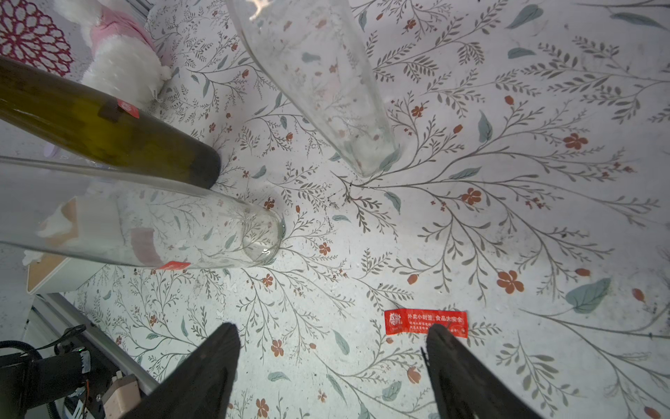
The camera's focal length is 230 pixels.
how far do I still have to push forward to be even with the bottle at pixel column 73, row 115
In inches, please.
7.4
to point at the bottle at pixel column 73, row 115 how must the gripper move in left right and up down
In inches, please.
left 10.5 / up 2.2
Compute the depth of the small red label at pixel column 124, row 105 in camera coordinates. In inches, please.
10.8
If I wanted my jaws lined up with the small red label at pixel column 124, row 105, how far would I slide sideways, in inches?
left 9.7
